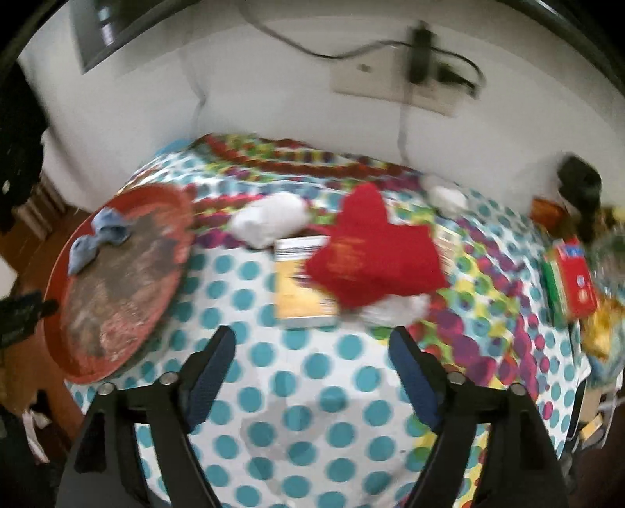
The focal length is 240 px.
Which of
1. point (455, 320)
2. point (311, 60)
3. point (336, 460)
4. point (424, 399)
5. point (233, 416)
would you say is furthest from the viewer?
point (311, 60)

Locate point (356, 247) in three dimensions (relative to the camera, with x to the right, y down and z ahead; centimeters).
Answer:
(3.2, -1.2, 17.0)

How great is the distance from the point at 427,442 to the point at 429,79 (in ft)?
1.292

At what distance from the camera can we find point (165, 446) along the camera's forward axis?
41mm

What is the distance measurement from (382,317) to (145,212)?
0.396 m

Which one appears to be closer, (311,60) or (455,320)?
(455,320)

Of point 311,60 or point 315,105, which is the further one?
point 315,105

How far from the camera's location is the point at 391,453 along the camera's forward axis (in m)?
0.151

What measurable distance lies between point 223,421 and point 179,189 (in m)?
0.300

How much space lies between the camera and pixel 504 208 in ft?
0.983

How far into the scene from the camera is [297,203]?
259mm

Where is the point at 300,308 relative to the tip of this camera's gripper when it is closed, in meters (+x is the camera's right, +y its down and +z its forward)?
(-0.011, 0.000, 0.073)

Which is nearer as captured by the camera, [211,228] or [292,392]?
[292,392]

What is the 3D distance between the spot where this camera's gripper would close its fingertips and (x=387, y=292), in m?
0.071

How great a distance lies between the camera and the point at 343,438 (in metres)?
0.164

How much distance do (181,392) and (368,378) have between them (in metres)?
0.170

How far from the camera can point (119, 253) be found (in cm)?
28.9

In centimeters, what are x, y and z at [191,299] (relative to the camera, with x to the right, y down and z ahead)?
(-13.6, 3.8, 24.5)

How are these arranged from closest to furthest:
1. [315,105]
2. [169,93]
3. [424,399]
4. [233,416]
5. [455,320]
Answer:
[424,399], [233,416], [455,320], [315,105], [169,93]

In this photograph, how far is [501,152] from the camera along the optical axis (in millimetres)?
242

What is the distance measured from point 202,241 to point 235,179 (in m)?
0.123

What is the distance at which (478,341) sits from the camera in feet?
0.644

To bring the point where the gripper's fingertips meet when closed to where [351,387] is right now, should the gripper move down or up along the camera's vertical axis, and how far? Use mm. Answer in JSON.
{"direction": "down", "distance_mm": 71}

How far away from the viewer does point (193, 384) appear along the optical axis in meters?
0.066

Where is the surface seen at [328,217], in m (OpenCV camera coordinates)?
(0.021, -0.060, 0.298)

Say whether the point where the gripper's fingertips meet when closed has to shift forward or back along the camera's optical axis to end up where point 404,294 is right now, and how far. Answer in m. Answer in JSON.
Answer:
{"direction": "forward", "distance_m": 0.038}

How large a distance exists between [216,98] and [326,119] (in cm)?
21.4
